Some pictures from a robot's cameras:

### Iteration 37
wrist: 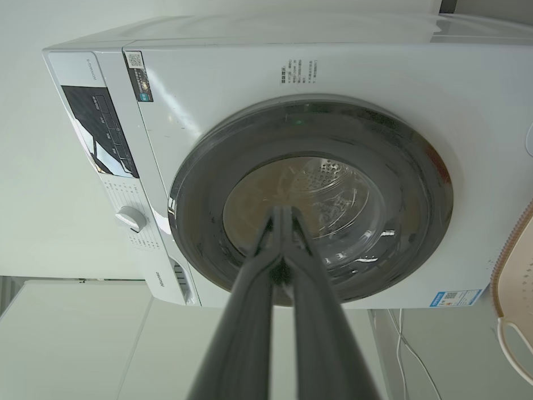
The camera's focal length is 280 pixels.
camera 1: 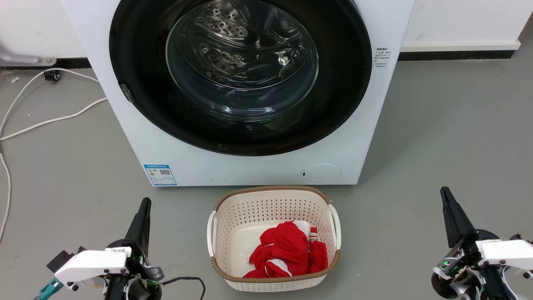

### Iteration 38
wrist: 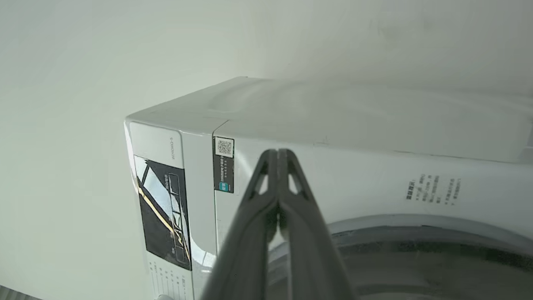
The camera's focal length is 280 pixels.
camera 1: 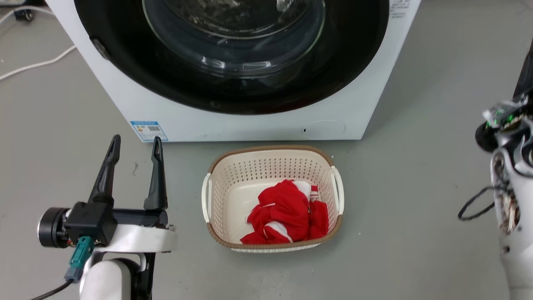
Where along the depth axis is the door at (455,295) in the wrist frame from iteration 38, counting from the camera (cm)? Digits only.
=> 28.2
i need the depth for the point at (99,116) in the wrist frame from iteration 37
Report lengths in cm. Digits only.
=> 43.2
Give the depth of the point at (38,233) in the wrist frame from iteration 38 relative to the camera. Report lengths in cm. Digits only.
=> 146.6
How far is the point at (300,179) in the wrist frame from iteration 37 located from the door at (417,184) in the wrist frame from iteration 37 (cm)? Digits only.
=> 19.8
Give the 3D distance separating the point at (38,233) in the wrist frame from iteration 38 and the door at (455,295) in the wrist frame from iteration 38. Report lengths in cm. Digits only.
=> 182.9
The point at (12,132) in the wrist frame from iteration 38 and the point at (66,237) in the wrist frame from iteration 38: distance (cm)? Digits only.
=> 55.2
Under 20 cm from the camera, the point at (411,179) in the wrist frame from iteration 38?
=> No
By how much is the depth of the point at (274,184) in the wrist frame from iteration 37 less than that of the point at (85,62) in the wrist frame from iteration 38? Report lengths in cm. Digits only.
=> 53.5
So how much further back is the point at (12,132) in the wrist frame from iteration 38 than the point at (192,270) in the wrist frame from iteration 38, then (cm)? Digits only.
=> 87.6
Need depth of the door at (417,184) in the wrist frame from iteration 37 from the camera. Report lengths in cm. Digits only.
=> 42.8
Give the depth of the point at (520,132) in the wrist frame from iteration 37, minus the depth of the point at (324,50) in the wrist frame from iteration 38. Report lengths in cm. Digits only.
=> -41.9
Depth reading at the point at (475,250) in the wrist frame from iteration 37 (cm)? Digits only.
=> 56.2
